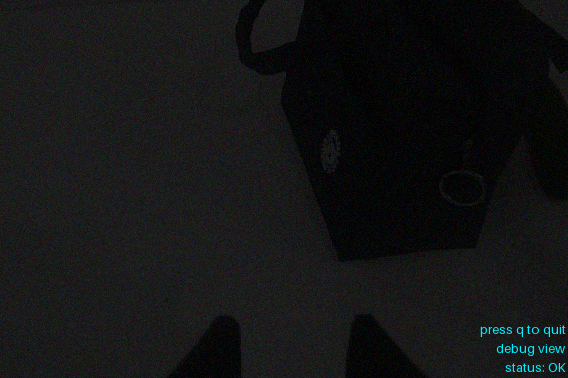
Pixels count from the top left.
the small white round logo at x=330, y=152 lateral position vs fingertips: right 1.2 inches
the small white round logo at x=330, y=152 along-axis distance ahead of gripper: 11.2 inches
